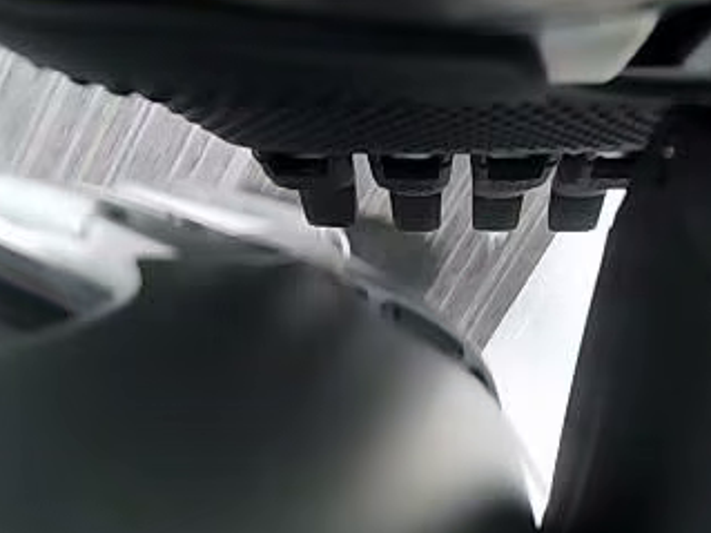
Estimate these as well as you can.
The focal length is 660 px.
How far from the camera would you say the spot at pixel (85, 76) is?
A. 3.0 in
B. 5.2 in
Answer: A. 3.0 in
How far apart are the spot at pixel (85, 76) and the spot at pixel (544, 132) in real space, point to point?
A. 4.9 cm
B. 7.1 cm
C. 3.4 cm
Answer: A. 4.9 cm
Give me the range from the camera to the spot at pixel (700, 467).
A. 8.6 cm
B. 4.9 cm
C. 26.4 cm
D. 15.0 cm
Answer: B. 4.9 cm
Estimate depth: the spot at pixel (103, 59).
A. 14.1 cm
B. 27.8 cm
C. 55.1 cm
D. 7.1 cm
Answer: D. 7.1 cm
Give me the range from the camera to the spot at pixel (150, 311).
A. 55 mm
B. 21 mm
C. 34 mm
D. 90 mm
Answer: D. 90 mm
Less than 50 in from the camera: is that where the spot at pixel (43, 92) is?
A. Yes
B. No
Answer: A. Yes
